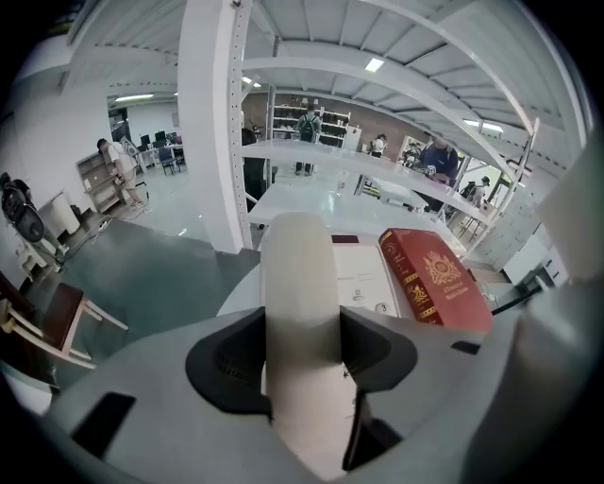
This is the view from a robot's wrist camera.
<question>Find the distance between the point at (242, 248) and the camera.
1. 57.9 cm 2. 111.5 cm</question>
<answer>2</answer>
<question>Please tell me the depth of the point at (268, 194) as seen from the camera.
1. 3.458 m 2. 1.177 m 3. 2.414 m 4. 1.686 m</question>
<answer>2</answer>
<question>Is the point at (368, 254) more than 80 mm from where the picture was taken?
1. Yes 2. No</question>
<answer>1</answer>
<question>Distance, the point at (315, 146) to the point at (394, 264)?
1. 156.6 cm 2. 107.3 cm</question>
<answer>2</answer>
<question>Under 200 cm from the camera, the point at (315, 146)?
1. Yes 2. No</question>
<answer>1</answer>
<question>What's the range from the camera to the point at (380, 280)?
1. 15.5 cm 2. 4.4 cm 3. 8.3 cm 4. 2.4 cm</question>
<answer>1</answer>
